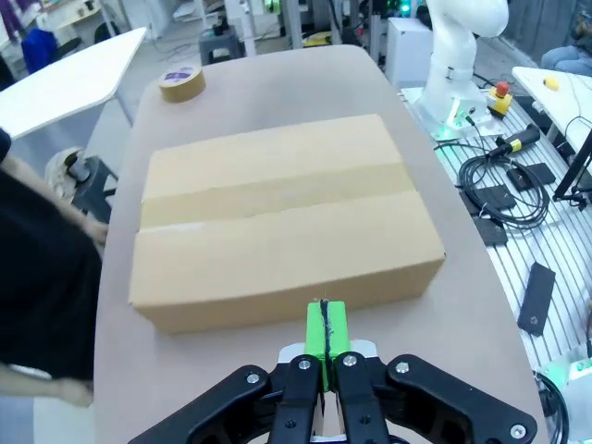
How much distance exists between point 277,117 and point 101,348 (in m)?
0.528

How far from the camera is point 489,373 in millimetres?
351

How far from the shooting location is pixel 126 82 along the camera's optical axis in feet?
8.216

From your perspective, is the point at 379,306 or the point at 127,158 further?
the point at 127,158

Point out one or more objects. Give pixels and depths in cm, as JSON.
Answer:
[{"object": "roll", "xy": [182, 82], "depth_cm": 68.7}, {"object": "box", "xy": [282, 217], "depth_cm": 38.3}]

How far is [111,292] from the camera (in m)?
0.457

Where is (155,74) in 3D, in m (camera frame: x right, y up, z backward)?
(-1.186, 1.295, -2.506)

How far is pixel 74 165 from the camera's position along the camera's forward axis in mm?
1206

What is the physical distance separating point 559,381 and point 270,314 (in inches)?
21.29

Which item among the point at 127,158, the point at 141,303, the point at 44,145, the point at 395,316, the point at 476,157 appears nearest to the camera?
the point at 141,303

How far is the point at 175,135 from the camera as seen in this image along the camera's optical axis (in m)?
0.652

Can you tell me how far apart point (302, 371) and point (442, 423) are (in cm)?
4.5

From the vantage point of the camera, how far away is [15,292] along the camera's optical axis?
0.386m

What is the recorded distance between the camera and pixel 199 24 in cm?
310.5

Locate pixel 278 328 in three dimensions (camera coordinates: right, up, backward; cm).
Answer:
(-1.9, -13.2, -41.4)

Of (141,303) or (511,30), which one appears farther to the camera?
(511,30)

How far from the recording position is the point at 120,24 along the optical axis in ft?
9.118

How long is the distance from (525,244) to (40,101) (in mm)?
1541
